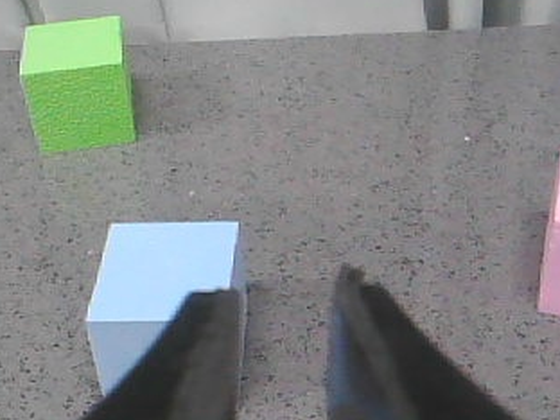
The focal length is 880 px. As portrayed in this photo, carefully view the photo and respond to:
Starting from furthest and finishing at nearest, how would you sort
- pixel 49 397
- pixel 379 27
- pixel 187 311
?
pixel 379 27, pixel 49 397, pixel 187 311

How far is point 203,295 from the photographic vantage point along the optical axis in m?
0.113

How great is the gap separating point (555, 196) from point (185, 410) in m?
0.362

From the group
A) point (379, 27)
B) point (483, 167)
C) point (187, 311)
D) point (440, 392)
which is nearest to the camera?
point (440, 392)

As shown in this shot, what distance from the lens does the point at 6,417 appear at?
40.7cm

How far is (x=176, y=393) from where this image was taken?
0.087m

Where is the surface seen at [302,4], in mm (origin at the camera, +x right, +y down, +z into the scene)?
(17, -153, 647)

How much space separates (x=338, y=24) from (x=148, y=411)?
0.598 m

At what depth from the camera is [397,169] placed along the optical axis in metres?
0.530

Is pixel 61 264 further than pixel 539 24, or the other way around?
pixel 539 24

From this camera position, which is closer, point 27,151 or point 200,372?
point 200,372

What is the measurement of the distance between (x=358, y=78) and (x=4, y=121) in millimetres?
243

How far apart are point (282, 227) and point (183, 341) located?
0.395 m

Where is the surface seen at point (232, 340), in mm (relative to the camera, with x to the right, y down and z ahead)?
(-6, 15, 104)

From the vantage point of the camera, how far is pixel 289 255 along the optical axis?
477mm

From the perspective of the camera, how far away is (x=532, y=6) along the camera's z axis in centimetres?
66.9

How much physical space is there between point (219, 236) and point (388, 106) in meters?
0.222

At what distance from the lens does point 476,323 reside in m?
0.433

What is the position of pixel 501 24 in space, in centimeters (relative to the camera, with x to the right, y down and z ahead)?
(17.6, -14.8, 69.2)

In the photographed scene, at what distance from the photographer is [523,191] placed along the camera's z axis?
0.507m

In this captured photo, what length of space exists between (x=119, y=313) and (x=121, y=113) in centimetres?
21.2

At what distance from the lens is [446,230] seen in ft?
1.594
